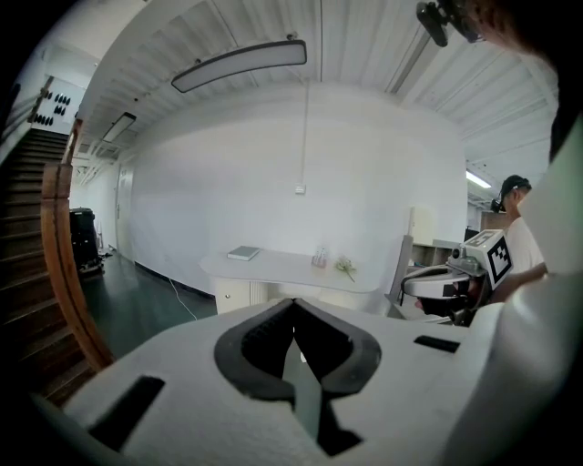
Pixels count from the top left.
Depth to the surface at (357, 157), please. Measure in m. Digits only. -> 1.103
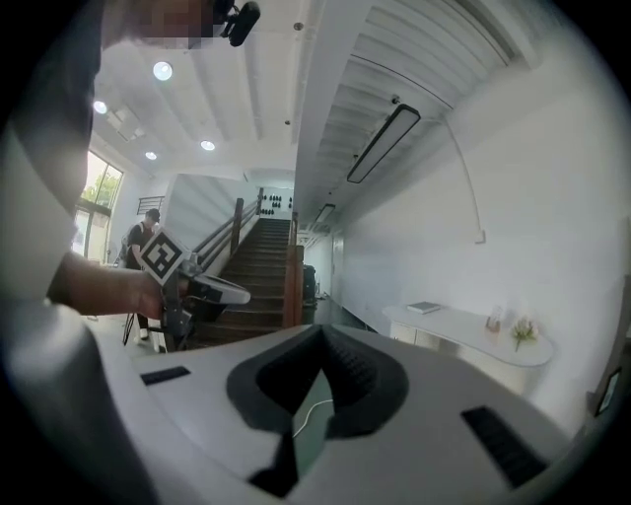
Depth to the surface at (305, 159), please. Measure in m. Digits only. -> 1.728
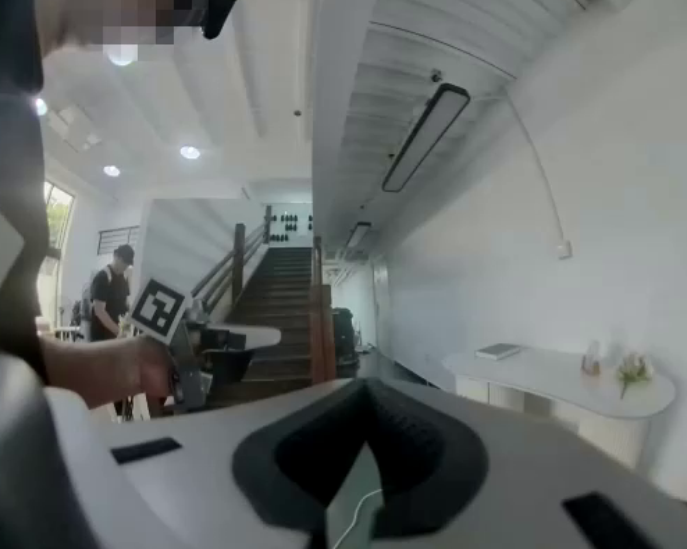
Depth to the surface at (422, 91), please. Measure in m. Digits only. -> 1.230
